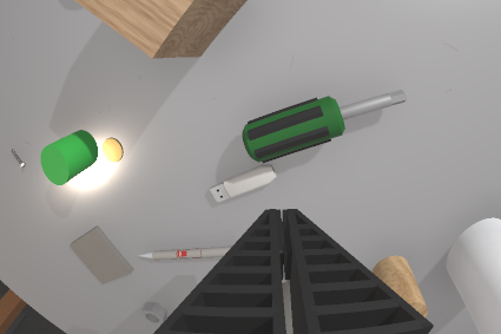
Measured along the approach axis, the fingertips are short of the coin by 8.6 cm.
The pen lies ahead of the gripper tips, along the gripper axis, by 6.9 cm.
To line the gripper up with the coin, it needs to move 12.6 cm left.
Relative to the end effector, the cylinder seen at (401, 281) falls on the right.
The picture puts the cylinder seen at (68, 156) at a depth of 16.2 cm.
Compared with the jaws, the pen is off to the left.
Relative to the gripper, the block seen at (163, 13) is on the left.
